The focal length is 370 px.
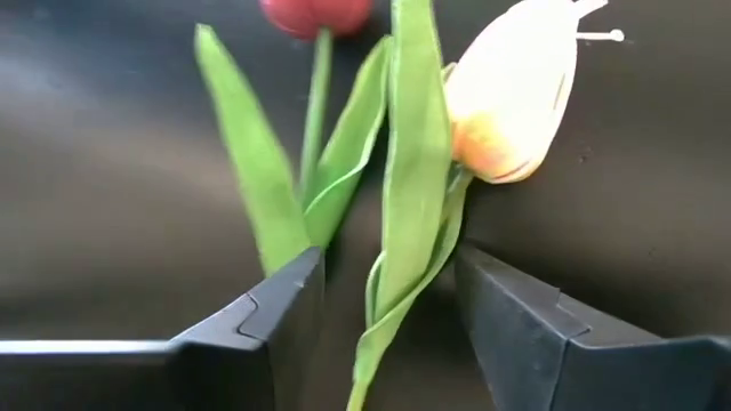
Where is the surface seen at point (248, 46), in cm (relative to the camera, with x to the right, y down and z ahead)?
(-5.0, -6.8, 16.2)

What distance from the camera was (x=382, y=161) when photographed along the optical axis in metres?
0.13

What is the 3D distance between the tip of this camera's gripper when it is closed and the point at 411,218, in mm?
17

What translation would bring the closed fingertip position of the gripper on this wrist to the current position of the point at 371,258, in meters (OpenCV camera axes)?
(-0.007, 0.001, 0.021)

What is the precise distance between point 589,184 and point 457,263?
50 millimetres

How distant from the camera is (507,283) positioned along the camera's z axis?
8.0 cm

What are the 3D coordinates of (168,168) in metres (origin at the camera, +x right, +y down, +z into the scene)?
(-0.094, -0.017, 0.179)

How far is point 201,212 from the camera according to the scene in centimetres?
16.8

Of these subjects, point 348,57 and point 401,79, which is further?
point 348,57

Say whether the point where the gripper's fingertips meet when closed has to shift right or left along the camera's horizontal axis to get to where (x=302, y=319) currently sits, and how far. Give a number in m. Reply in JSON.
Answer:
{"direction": "left", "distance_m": 0.023}

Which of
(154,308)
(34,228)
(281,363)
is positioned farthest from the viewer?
(34,228)

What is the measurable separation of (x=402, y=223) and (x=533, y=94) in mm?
47

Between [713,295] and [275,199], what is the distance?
0.13m

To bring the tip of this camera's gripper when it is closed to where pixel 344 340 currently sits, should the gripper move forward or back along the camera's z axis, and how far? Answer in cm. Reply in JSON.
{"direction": "forward", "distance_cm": 2.3}

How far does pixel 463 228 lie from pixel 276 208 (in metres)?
0.06

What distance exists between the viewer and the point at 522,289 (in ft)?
0.25

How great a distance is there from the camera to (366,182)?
13.2 cm

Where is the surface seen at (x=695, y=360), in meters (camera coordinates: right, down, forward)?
(0.035, 0.017, 0.039)

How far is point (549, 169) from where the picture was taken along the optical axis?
0.12 metres

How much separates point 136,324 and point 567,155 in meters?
0.20

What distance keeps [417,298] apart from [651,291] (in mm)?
67

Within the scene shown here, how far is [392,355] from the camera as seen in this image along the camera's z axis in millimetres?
128

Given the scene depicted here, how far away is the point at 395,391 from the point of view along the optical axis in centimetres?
12.7

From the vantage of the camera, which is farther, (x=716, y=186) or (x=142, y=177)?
(x=142, y=177)

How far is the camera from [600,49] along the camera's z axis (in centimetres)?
11.4

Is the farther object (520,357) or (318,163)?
(318,163)

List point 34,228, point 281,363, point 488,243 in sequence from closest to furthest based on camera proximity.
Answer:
point 281,363 < point 488,243 < point 34,228
